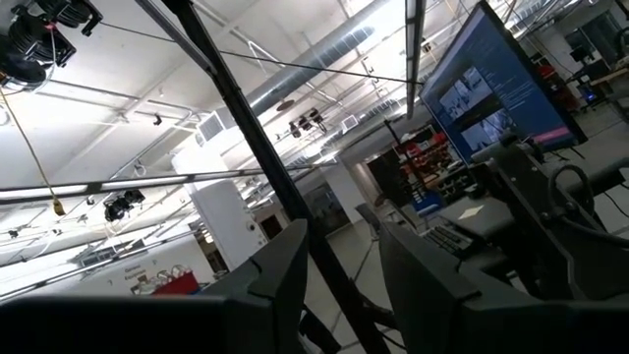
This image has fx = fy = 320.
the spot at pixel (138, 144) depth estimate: 376 centimeters.
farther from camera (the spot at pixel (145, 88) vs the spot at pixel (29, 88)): The spot at pixel (145, 88).
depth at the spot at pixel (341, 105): 531 centimeters.
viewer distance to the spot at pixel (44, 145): 294 centimeters.
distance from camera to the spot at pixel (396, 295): 9 centimeters.
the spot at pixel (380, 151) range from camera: 524 centimeters.
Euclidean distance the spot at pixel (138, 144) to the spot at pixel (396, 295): 426 centimeters.
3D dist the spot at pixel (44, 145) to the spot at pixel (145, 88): 105 centimeters.
